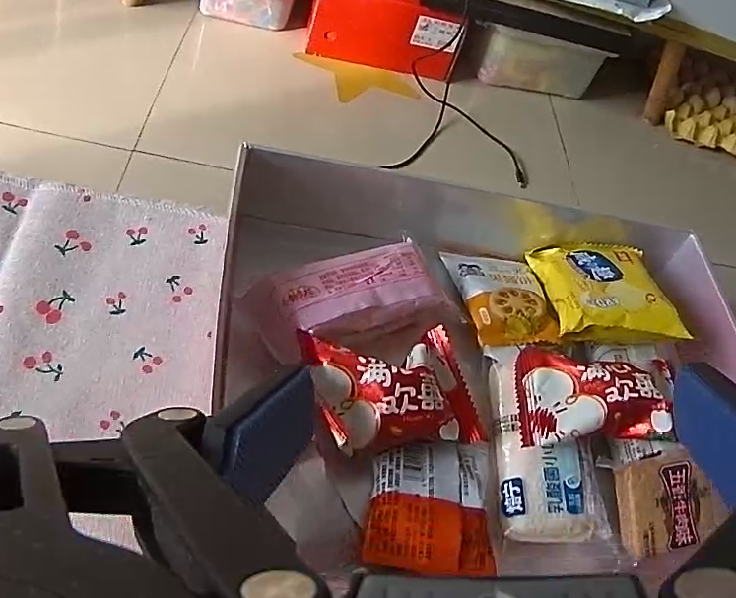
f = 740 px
**Question:** Tell me whether point (73, 171) is closer to the camera than the yellow chip bag near (604, 295).
**Answer:** no

**Question:** The brown biscuit bar near (670, 511) closer than 23 in to the lens?
**Answer:** yes

**Question:** I need to know: is the orange packet near (429, 526) nearer the camera than point (474, 4) is?
**Answer:** yes

**Question:** Which is farther from the spot the photo was taken from, the pink packet near (353, 299) or point (711, 191)?
**Answer:** Point (711, 191) is farther.

**Question:** Is it the lotus-root packet near (501, 309) or point (46, 474) that's farther from the camera?
**Answer:** The lotus-root packet near (501, 309) is deeper.

